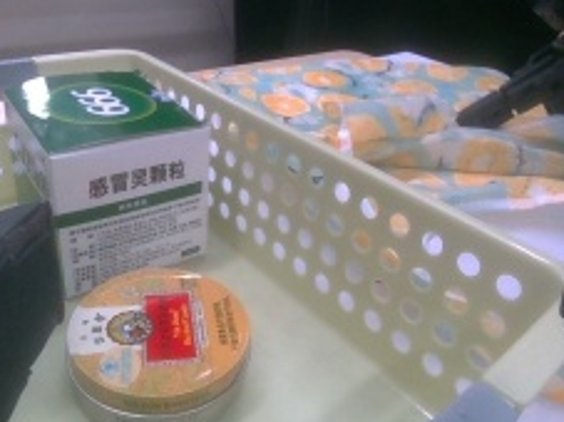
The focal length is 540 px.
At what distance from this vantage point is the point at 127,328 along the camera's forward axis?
208 millimetres

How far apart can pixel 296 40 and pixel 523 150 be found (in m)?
1.233

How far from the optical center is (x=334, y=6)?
4.621ft

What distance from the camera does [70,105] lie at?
25.0cm

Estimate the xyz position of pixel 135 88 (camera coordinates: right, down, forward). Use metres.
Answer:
(-0.077, -0.065, 0.279)

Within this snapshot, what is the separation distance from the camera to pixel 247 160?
269 mm

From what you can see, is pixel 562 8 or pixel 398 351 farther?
pixel 562 8

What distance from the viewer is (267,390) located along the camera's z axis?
0.219m

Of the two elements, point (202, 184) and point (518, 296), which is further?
point (202, 184)

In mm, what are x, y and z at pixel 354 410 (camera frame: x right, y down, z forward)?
(28, 78, 216)

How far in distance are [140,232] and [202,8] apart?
5.606ft

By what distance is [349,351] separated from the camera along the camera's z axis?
0.242 meters

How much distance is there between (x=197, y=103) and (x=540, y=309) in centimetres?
19.4

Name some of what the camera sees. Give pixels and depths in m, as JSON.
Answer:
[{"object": "round gold tin", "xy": [157, 341], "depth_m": 0.205}, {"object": "green-topped box", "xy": [110, 175], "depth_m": 0.230}]

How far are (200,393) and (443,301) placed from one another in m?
0.094

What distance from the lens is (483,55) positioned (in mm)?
1092

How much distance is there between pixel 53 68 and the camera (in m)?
0.305

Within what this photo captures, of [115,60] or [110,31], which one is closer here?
[115,60]
